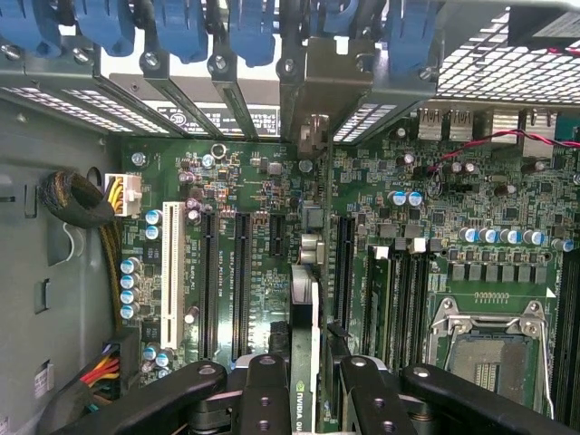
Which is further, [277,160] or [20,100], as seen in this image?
[277,160]

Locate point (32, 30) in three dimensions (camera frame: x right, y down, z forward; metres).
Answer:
(-0.068, -0.050, 0.093)

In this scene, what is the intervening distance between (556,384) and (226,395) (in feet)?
0.787

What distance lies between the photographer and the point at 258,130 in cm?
19.7

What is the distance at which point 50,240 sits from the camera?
16.2 cm

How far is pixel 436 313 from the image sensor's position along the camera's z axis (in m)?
0.222

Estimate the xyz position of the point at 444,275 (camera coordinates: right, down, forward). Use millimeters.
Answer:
(97, 33, 221)

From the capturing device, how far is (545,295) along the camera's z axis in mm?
224

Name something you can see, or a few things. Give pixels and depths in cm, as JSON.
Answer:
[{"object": "gpu", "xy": [305, 344], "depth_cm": 13.3}]

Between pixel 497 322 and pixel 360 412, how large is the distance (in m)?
0.186

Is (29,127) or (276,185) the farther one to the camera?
(276,185)

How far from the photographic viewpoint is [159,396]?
0.276ft

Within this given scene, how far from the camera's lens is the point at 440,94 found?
0.173m

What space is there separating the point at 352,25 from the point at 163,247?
0.517 feet

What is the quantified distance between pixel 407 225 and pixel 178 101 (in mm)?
150

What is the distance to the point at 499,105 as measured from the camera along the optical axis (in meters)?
0.181

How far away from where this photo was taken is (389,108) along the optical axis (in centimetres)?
12.4

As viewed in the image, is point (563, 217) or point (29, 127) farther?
point (563, 217)
